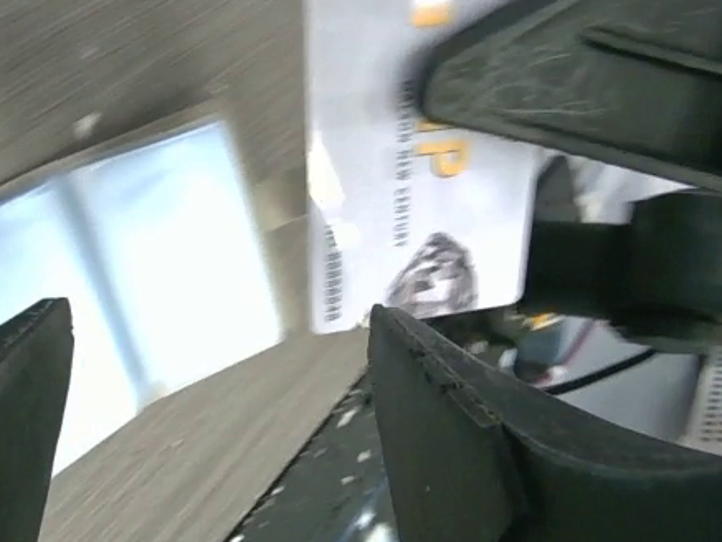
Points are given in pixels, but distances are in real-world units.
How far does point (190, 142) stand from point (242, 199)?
3.0cm

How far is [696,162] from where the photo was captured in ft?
0.563

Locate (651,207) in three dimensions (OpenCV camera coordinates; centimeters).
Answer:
(16.2, -3.7, 43.9)

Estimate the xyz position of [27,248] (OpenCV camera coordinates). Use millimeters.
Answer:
(-111, -7, 222)

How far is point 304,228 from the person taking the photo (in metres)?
0.351

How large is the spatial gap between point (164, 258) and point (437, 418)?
0.172m

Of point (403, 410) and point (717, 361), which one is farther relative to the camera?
point (717, 361)

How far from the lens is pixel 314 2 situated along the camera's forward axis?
0.138 metres

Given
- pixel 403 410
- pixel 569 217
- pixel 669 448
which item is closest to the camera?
pixel 669 448

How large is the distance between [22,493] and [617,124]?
0.455 feet

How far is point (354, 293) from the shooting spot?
0.168 meters

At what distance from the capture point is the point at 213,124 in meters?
0.254

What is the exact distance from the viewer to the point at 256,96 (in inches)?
12.50

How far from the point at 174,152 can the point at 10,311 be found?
0.261 feet

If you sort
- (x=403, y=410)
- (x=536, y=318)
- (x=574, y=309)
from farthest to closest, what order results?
(x=536, y=318) > (x=574, y=309) > (x=403, y=410)

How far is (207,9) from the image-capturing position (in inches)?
11.45

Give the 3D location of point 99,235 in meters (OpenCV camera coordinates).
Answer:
(-0.093, -0.012, 0.243)

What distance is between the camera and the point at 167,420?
29.2 centimetres

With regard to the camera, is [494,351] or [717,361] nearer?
[494,351]

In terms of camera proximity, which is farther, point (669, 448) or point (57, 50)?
point (57, 50)

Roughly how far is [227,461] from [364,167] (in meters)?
0.207

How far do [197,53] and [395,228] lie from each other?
0.166 metres

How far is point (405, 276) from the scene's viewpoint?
0.564ft
